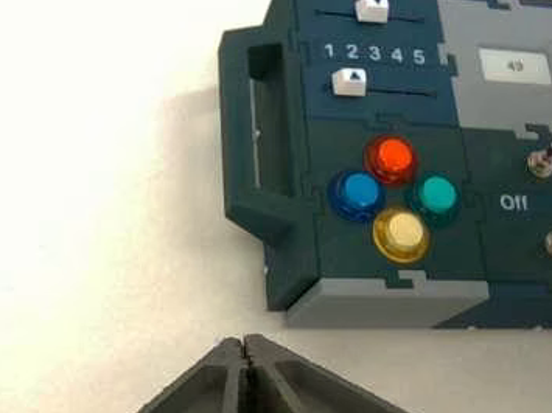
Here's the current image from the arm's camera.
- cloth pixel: Cloth not found.
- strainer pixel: Not in this picture.
